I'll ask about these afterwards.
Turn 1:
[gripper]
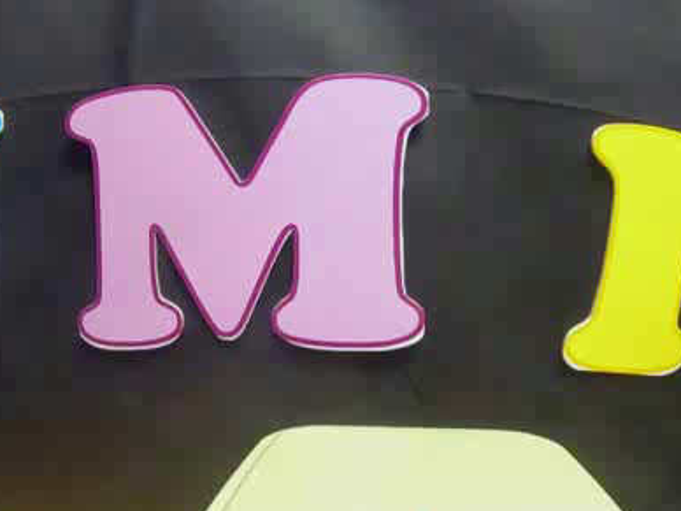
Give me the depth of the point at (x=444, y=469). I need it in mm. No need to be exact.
277mm
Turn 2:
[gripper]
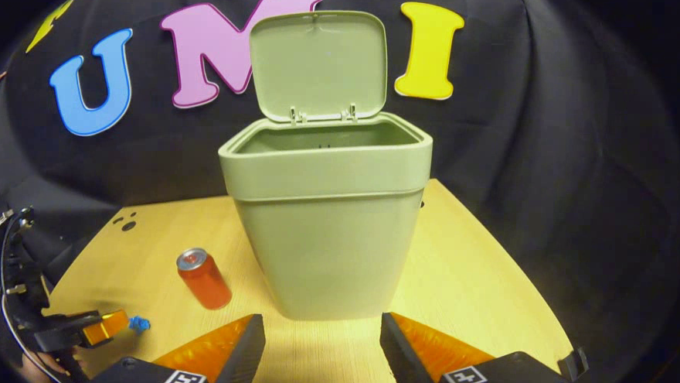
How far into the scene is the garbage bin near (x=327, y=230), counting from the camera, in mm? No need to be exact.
227mm
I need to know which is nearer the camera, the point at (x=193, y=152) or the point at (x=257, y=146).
the point at (x=257, y=146)
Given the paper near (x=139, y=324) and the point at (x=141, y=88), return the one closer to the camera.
the paper near (x=139, y=324)
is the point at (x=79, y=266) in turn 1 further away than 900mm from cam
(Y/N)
N
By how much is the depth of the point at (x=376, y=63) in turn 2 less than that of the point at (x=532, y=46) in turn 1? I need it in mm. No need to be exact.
195mm
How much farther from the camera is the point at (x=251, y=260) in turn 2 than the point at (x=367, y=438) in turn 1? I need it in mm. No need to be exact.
110mm
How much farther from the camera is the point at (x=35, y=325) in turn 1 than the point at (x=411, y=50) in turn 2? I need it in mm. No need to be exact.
91mm
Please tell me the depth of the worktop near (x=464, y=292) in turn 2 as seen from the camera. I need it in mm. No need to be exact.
349mm
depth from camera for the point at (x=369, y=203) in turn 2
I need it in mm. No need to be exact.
215mm
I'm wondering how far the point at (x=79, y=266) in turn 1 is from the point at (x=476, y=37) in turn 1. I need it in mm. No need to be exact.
469mm
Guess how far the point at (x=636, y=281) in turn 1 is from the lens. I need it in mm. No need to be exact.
528mm
